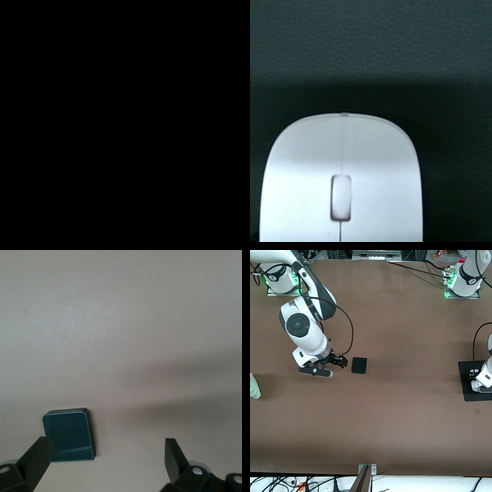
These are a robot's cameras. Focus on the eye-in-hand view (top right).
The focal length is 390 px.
The z-distance from the camera to the white mouse at column 341, row 203 is 14.4 centimetres.
The scene depth at the black mouse mat at column 345, row 52 is 14.7 centimetres.
As far as I can tell, the point at column 452, row 43 is 14.5 centimetres from the camera.
The direct distance between the black mouse mat at column 345, row 52 and the white mouse at column 341, row 203 works out to 5.6 centimetres.
Relative to the camera, the point at column 446, row 186 sits at a depth of 15.4 centimetres.
The scene depth at the point at column 360, row 215 is 14.4 centimetres.
The 3D distance between the point at column 311, row 217 and the point at column 370, row 182 comes to 2.5 centimetres.
